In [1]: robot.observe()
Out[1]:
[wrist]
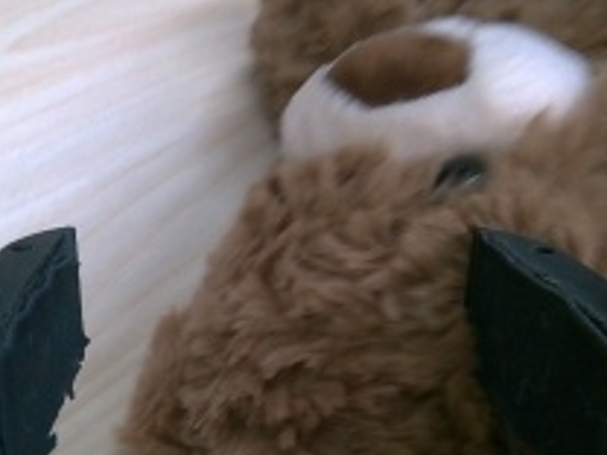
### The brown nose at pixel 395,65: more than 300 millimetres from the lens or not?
no

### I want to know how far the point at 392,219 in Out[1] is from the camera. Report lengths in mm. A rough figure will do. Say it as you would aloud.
one hundred seventeen millimetres

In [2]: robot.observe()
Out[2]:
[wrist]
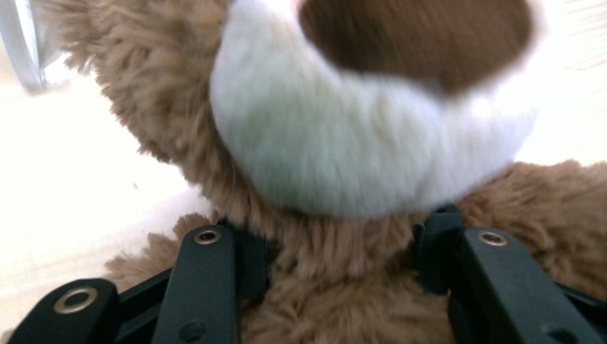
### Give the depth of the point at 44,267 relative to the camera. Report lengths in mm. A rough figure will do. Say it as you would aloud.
one hundred sixty-nine millimetres

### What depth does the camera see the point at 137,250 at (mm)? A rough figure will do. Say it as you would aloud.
one hundred seventy-nine millimetres

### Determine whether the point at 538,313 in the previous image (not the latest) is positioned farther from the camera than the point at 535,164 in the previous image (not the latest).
no

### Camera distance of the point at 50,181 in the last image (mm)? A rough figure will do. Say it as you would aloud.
one hundred eighty-seven millimetres

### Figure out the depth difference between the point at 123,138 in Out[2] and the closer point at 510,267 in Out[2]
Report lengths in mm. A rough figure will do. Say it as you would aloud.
one hundred forty-four millimetres

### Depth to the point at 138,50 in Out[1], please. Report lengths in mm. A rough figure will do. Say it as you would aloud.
two hundred eighteen millimetres

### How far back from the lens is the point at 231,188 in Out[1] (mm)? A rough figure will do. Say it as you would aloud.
two hundred eleven millimetres

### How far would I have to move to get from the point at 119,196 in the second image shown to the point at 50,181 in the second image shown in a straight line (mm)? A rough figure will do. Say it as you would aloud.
forty-two millimetres

